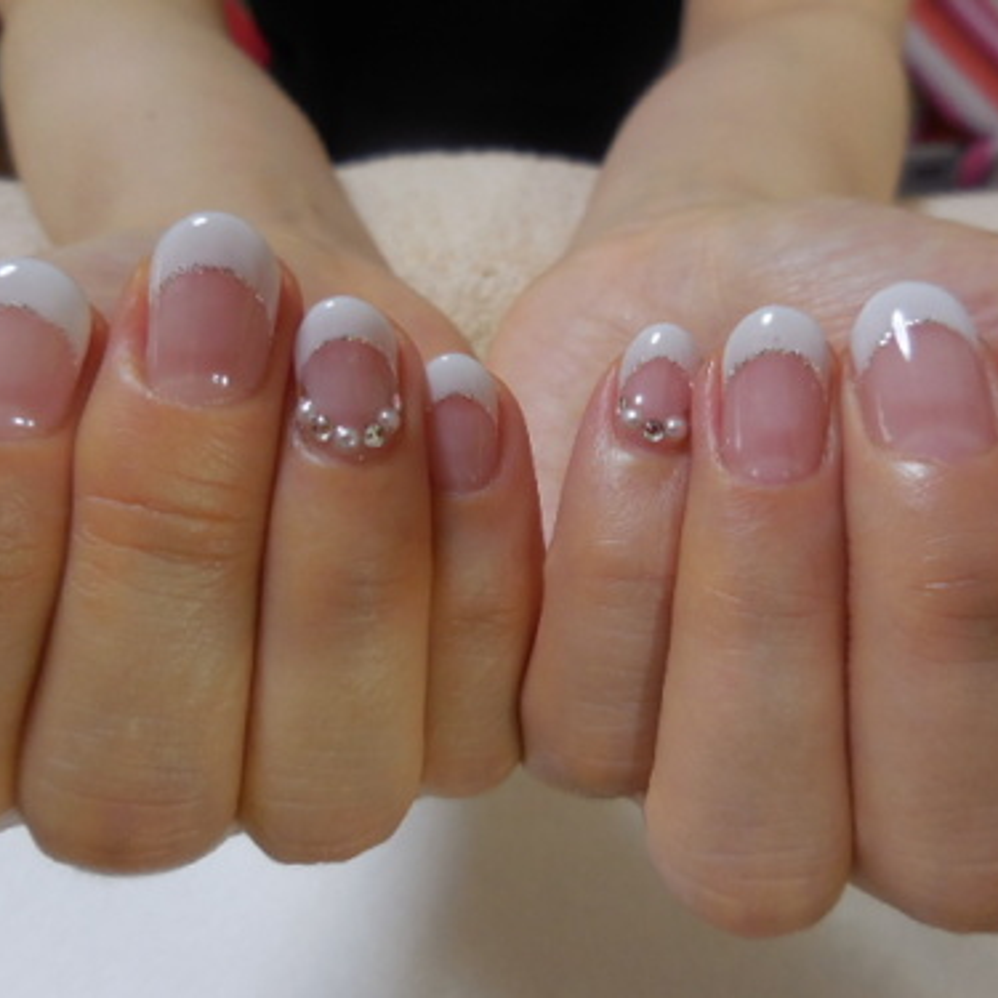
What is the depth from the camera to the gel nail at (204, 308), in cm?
9.2
